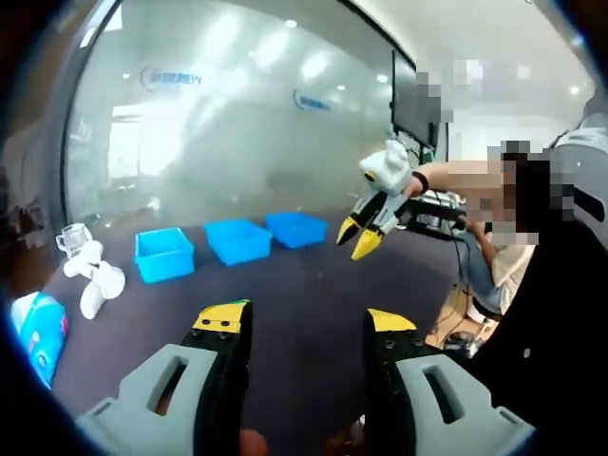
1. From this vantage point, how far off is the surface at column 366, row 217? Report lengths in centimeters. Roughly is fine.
38
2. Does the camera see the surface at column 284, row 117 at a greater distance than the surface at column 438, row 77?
No.
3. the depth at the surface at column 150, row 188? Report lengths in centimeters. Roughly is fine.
51
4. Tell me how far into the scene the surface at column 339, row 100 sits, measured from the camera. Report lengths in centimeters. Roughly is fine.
91
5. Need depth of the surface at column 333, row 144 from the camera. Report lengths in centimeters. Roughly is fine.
96
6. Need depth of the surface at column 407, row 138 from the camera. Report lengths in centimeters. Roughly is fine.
92
